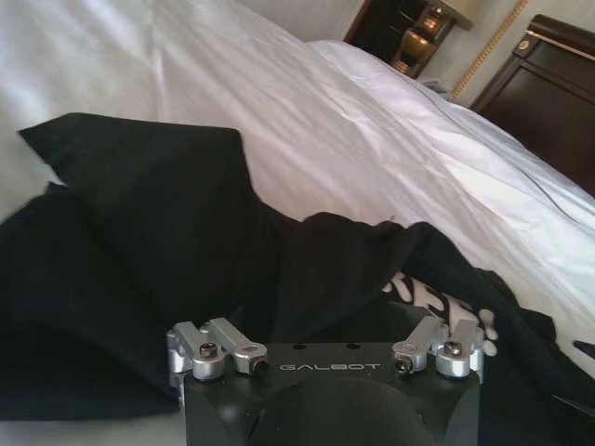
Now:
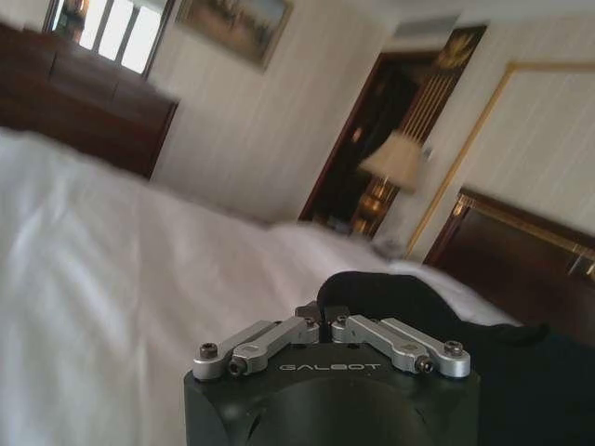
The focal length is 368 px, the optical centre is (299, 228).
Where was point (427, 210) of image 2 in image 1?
[484, 48]
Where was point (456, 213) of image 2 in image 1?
[521, 47]
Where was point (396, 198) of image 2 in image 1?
[449, 34]
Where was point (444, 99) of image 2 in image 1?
out of view
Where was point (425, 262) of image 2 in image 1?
[470, 109]
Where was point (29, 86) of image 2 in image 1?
out of view
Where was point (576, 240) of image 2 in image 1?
out of view
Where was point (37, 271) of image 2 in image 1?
out of view
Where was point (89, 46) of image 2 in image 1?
out of view
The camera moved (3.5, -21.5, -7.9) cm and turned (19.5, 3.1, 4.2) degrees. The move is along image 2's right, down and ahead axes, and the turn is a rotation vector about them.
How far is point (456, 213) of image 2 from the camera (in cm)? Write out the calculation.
Match in image 1: (521, 47)
Lens distortion: small
Without the rotation = (521, 47) rotated by (-19.5, -3.1, -4.2) degrees = (466, 175)
Parallax in y = 175 − 213 = -38 px
Pixels from centre = 175 − 228 = -53 px
Depth = (focal length × move down − pixels from centre × move ahead) / parallax = (368 × (-21.5) − (-53) × (-7.9)) / (-38) = (-7912 − 418.7) / (-38) = -8330.7 / (-38) = 219.2 cm
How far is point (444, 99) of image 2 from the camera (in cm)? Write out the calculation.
Match in image 1: out of view, so can't triangulate
Depth ≈ 258.5 cm
